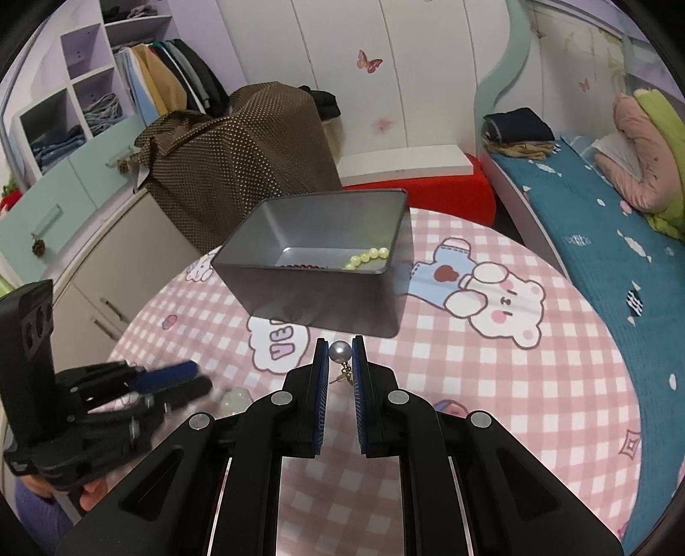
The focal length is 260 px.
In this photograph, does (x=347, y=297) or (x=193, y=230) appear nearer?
(x=347, y=297)

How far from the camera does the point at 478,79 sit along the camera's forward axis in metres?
0.87

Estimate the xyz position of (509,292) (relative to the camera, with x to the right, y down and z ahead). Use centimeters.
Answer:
(14.2, 0.6, 18.5)

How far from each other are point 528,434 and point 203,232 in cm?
106.5

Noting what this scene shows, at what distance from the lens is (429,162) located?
3.478 feet

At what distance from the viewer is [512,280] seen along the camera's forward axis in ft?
0.63

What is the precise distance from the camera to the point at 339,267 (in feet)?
0.83

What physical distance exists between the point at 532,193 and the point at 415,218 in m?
0.78

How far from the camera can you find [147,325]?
0.28 m

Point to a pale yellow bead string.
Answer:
[368,257]

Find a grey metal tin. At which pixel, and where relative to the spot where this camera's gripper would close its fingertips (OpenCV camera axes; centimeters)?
[317,257], offset (-2.1, -6.5, 14.2)

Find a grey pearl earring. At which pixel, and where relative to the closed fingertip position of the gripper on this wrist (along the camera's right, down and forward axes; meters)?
[341,352], offset (0.001, -0.003, 0.000)

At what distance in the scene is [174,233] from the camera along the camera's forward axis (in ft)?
2.85

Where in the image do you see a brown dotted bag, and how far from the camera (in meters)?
(240,158), 0.621 meters

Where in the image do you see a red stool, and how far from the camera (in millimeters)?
(428, 188), 1049 millimeters

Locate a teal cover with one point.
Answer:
(600, 240)

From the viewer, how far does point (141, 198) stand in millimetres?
702

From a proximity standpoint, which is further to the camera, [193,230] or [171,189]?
[193,230]

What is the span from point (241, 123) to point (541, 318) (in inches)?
29.15

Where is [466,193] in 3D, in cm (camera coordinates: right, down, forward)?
(57.3, -40.4, 102.7)

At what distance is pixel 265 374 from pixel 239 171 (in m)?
0.62

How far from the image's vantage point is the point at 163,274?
81.5 cm

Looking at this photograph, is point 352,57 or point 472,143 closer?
point 352,57
